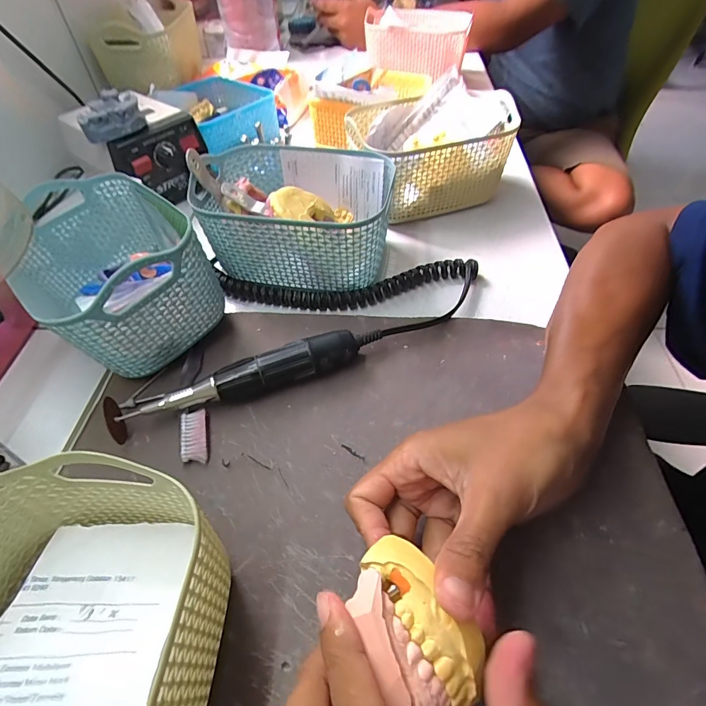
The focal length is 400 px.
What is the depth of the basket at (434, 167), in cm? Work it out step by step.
Edge pixels: (348, 147), (520, 122)
Physical span ≈ 19.3 cm
Span in pixels = √((520 - 348)² + (147 - 122)²) = 174 px
Distance = focal length × physical span / span in pixels = 400 × 19.3 / 174 = 44.4 cm
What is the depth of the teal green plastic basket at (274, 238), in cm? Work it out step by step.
Edge pixels: (188, 201), (392, 201)
Physical span ≈ 18.9 cm
Span in pixels = 392 - 188 = 204 px
Distance = focal length × physical span / span in pixels = 400 × 18.9 / 204 = 37.1 cm
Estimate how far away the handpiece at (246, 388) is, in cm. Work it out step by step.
Edge pixels: (105, 423), (360, 346)
Physical span ≈ 19.4 cm
Span in pixels = √((360 - 105)² + (423 - 346)²) = 266 px
Distance = focal length × physical span / span in pixels = 400 × 19.4 / 266 = 29.2 cm
